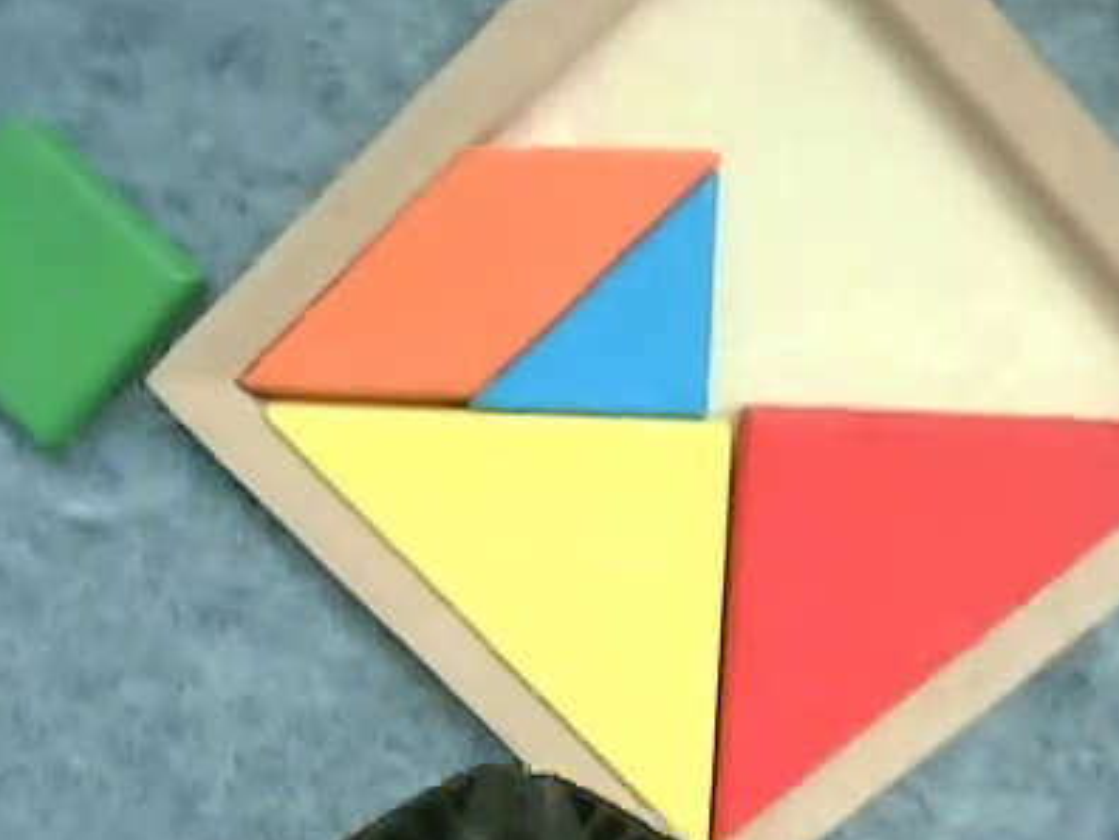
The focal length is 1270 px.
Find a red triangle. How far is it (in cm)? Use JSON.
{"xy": [894, 533], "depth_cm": 18.2}
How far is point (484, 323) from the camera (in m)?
0.179
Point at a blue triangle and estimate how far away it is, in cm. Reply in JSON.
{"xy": [628, 349], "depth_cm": 17.8}
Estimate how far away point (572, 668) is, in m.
0.190
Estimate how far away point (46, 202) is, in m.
0.179
